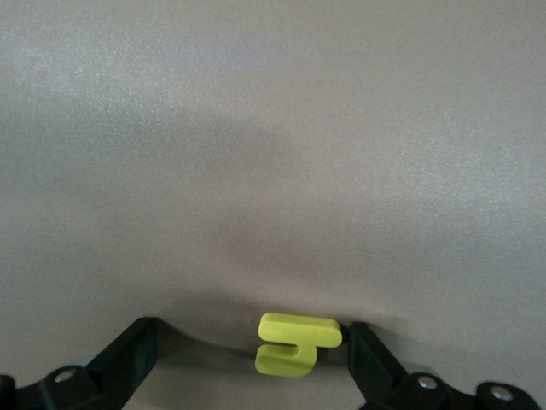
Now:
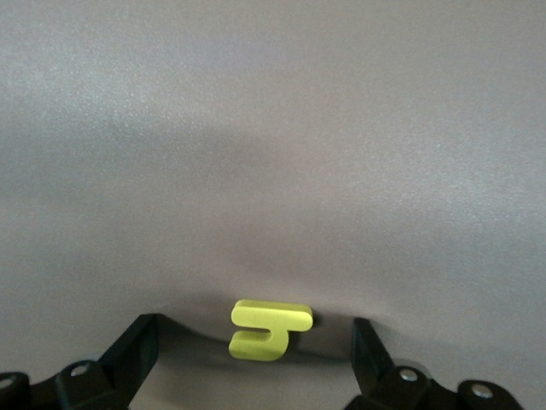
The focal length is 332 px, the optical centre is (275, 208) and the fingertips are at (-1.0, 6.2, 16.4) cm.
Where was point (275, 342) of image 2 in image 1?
[303, 359]
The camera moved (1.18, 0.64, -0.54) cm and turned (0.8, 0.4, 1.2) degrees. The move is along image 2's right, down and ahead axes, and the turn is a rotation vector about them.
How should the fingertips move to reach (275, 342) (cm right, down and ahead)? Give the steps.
In image 1: (303, 359)
Lens distortion: small
With the camera's turn undone = (303, 359) rotated by (-0.8, -0.4, -1.2) degrees = (304, 364)
Shift in x = 304 - 275 = 29 px
Pixels from centre = 304 - 275 = 29 px
Depth = (focal length · move right - pixels from centre · move ahead) / shift = (332 · 1.18 - 29 · (-0.54)) / 29 = (391.76 - (-15.66)) / 29 = 407.42 / 29 = 14.0 cm
Right of the camera = (x - centre x) · depth / focal length = (275 - 275) · 14.0 / 332 = 0.0 cm
Down from the camera = (y - centre y) · depth / focal length = (342 - 208) · 14.0 / 332 = 5.7 cm
From the fingertips = (right, down, depth) - fingertips = (0.0, 5.7, 14.0) - (-1.0, 6.2, 16.4) = (1.0, -0.5, -2.4) cm
Between the fingers? yes
